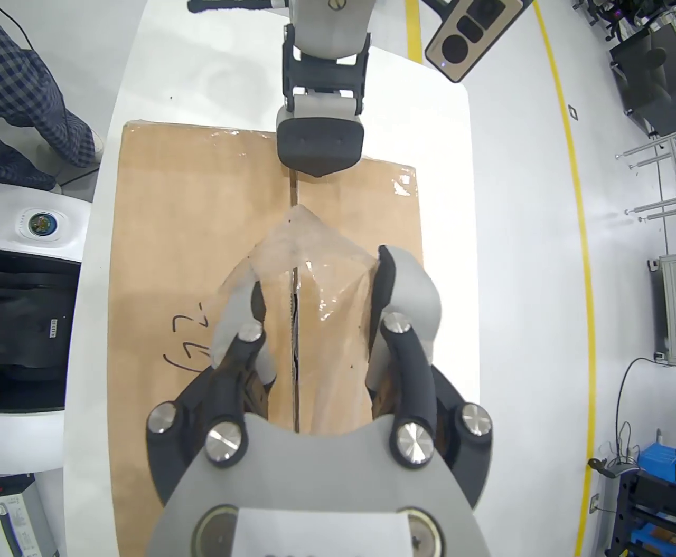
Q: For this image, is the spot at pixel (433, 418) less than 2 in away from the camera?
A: No.
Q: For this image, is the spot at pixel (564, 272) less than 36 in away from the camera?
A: No.
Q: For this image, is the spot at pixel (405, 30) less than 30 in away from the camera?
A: No.
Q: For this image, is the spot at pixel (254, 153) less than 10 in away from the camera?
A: Yes.
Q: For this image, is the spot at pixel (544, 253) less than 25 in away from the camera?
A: No.
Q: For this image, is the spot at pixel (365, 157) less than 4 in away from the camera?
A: No.
